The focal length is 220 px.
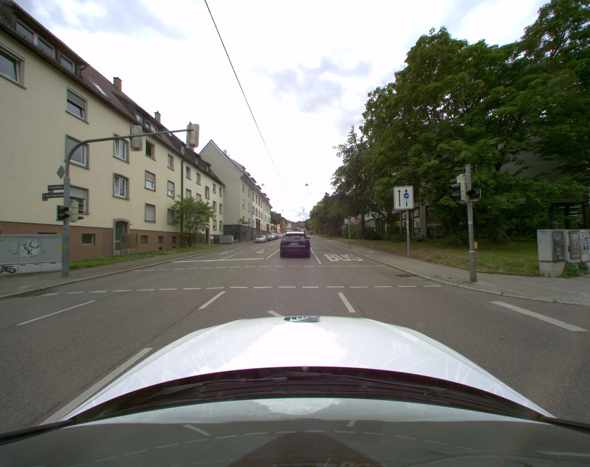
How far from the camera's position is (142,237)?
19.3m

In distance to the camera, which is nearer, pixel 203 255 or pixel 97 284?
pixel 97 284

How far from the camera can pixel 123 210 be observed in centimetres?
1697

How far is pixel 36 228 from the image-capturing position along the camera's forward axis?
1144cm

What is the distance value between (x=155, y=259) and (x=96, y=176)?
6.85 meters

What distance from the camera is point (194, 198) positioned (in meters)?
28.7

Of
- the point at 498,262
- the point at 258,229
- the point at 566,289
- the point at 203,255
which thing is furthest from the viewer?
the point at 258,229

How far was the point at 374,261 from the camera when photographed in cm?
1191

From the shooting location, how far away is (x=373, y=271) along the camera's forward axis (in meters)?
8.91

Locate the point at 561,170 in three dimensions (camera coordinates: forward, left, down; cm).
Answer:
(2200, -2617, -602)

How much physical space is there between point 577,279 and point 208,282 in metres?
11.2

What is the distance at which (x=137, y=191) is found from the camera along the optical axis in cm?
1860

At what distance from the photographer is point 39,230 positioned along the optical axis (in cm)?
1157

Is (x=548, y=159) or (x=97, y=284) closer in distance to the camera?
(x=97, y=284)

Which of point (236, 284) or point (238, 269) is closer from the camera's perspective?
point (236, 284)

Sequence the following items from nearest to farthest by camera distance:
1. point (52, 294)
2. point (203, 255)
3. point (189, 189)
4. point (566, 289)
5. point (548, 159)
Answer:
point (566, 289) → point (52, 294) → point (203, 255) → point (548, 159) → point (189, 189)

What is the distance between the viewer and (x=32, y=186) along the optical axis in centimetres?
1128

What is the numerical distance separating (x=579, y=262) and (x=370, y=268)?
675cm

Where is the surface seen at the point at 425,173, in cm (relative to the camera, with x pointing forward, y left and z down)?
(1194, -687, -311)

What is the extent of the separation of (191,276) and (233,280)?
2.31 metres

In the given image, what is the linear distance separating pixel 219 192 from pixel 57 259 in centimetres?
2969

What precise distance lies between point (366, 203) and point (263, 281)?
20.9 meters

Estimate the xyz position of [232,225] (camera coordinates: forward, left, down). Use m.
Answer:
(36.64, 10.98, -1.10)
